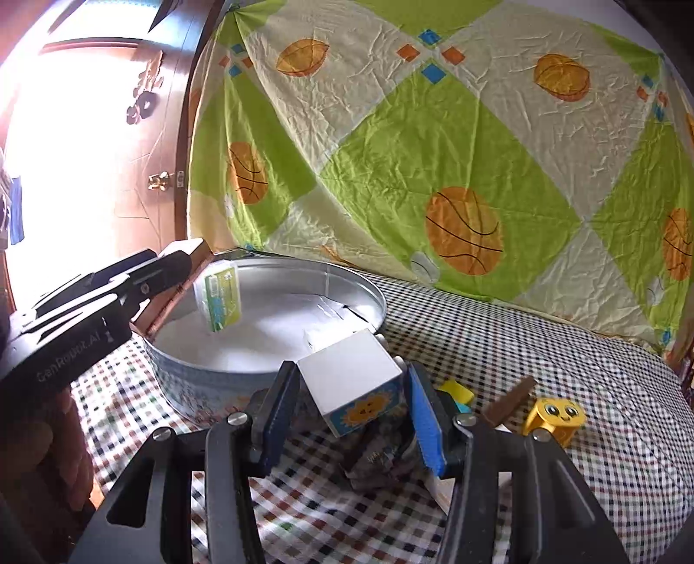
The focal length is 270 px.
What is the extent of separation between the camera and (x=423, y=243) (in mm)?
487

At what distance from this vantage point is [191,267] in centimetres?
13.6

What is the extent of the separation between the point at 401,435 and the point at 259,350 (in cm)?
17.6

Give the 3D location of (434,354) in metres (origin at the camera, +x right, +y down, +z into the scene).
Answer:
(0.102, 0.067, 0.309)

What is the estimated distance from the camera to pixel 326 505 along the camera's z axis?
0.13 m

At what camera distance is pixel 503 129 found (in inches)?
13.45

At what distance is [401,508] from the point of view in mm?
129

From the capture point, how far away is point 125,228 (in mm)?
851

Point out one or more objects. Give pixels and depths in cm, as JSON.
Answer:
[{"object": "brown stick", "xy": [510, 399], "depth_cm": 20.1}, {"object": "crumpled wrapper", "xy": [378, 460], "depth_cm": 14.0}, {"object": "yellow smiling block", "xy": [558, 417], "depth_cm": 16.4}, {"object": "checked tablecloth", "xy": [521, 347], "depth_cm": 33.1}]

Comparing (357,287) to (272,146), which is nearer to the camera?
(357,287)

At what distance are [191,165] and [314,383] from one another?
771mm

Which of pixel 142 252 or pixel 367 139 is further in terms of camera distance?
pixel 367 139

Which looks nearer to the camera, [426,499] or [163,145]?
[426,499]

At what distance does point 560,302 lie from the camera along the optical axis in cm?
40.3

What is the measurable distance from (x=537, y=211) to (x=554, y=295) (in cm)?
16.7

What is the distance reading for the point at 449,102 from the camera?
0.36 metres

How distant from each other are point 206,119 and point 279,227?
0.42m

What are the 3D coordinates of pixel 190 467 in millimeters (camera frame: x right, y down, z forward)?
(-51, 53, 61)
